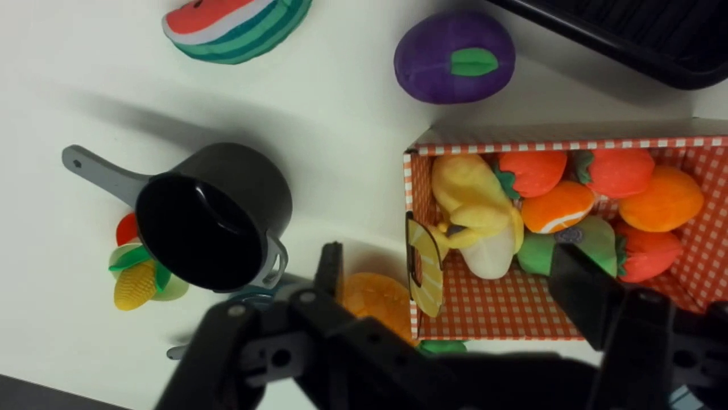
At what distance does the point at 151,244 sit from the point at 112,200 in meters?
0.111

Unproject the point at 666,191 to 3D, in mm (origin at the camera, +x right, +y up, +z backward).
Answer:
(239, 11, -331)

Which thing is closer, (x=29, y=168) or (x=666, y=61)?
(x=666, y=61)

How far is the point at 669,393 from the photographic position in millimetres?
75

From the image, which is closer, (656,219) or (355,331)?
(355,331)

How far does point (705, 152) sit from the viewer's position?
0.335 m

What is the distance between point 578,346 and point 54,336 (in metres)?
0.661

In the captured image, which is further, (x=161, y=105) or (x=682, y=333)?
(x=161, y=105)

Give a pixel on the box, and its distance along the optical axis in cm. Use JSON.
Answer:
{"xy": [500, 310], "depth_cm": 37.6}

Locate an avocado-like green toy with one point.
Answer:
(591, 245)

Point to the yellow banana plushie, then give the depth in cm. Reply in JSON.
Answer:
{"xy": [477, 214], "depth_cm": 32.3}

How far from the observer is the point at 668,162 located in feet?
1.175

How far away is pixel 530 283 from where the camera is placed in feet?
1.295

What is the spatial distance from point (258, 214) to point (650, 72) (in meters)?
0.315

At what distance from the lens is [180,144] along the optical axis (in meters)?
0.393

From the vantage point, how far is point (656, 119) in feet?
1.151

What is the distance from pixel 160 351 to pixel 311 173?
0.352 meters

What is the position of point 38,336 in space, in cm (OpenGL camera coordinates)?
(-43.8, -17.5, -56.0)

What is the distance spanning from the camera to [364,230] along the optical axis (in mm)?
428

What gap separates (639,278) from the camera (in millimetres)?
370
